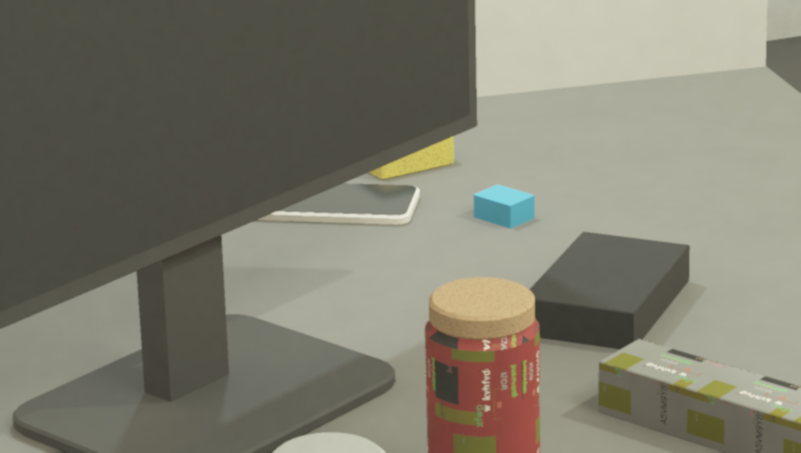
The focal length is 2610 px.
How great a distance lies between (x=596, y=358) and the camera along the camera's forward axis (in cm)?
179.1

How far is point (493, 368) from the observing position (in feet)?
4.970

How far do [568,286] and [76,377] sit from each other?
1.144ft

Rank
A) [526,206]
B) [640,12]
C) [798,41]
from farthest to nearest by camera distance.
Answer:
[798,41], [640,12], [526,206]

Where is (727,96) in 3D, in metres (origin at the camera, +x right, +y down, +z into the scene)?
(0.288, -0.114, 2.298)

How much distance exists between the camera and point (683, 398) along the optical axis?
5.445ft

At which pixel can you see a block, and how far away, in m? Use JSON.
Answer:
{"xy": [503, 206], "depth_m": 2.016}

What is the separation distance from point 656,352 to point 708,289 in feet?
0.665

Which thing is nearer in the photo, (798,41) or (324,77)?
(324,77)

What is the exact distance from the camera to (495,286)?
5.079 feet

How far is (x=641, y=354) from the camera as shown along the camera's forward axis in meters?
1.705

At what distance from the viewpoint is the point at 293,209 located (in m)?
2.046

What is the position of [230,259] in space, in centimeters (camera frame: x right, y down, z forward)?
(-12.9, 2.5, 197.5)

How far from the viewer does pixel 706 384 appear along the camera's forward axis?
165.9 cm

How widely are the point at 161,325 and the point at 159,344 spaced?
0.015 metres

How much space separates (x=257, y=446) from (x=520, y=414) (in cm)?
20.5

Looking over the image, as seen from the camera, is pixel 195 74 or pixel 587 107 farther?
pixel 587 107

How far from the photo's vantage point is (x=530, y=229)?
6.611 ft
